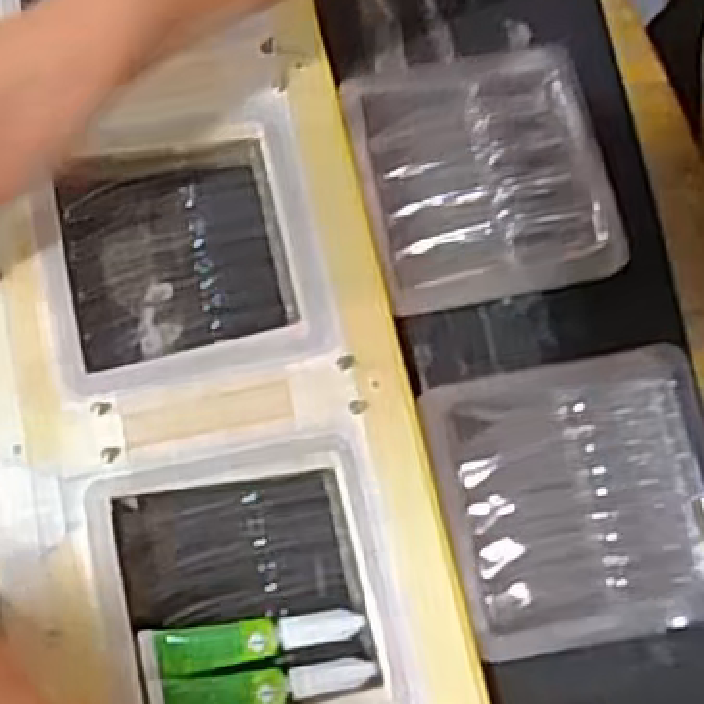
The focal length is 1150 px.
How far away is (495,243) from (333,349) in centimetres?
9.3

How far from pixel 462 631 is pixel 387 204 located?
0.17m

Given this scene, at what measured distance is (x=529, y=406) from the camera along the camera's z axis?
47.7 centimetres

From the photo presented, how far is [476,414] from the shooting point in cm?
47.3

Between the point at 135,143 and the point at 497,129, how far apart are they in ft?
0.52

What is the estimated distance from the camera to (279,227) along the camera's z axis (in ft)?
1.53

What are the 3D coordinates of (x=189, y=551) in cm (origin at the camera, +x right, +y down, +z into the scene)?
(-6.2, 7.4, 43.9)

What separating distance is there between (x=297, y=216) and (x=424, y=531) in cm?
13.1

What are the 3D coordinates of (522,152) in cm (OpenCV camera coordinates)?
(7.2, -8.7, 50.8)

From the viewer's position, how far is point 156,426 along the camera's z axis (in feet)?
1.44

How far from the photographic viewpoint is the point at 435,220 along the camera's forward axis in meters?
0.50

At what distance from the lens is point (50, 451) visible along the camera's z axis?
42.7 centimetres

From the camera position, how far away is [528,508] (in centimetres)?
47.5

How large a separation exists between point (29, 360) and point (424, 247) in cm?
17.2

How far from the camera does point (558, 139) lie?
1.678ft

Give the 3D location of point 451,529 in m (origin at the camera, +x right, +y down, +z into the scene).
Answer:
(0.036, 0.066, 0.461)

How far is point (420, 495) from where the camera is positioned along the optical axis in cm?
45.5
